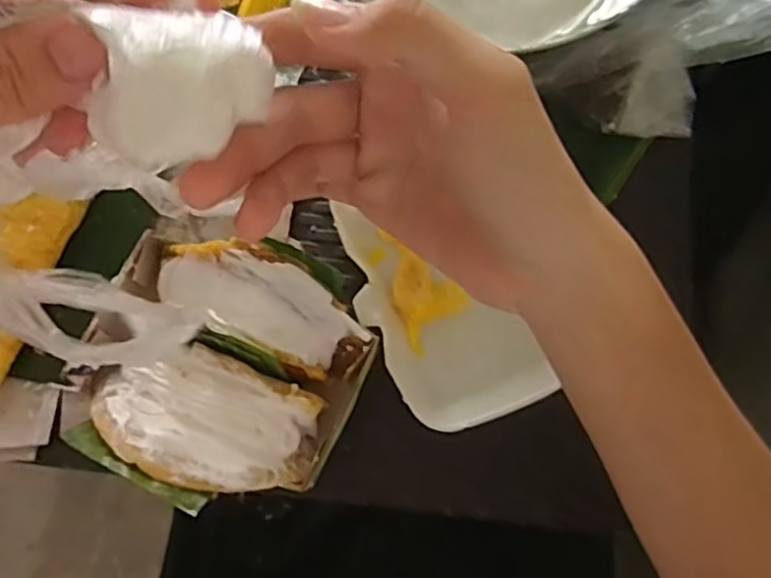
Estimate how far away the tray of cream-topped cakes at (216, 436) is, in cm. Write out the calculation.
Endpoints: (130, 276), (375, 352)
Real size ~ 14.7 cm
Size in pixels = sqrt((375 - 130)**2 + (352 - 276)**2) = 257 px
Focal length ~ 670 px
Distance = focal length * real size / size in pixels = 670 * 14.7 / 257 = 38.3 cm
